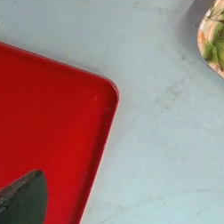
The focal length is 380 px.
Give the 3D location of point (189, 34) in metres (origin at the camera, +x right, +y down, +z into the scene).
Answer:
(0.055, -0.054, 0.265)

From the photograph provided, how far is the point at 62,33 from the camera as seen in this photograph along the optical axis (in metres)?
0.271

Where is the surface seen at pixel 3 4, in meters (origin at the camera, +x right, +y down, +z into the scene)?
(-0.074, -0.073, 0.271)

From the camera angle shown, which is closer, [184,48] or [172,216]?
[184,48]

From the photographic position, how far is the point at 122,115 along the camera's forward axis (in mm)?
277

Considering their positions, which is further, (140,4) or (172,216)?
(172,216)

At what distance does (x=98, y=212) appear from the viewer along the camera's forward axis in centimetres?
29.2

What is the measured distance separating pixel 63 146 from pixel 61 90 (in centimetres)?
4.1

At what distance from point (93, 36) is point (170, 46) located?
2.11 inches

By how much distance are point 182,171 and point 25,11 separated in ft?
0.522

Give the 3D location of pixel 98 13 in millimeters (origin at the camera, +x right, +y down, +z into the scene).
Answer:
(-9, -68, 267)

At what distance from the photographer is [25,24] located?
0.272 meters

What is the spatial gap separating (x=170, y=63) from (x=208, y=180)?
9.2cm

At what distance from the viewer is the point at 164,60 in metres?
0.269

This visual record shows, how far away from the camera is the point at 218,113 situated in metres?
0.272

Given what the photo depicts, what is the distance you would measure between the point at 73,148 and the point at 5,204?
178 mm

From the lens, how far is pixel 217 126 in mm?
274

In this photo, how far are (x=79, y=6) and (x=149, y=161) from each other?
0.395 ft

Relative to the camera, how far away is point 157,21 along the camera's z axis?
264 millimetres

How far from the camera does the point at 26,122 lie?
11.14 inches
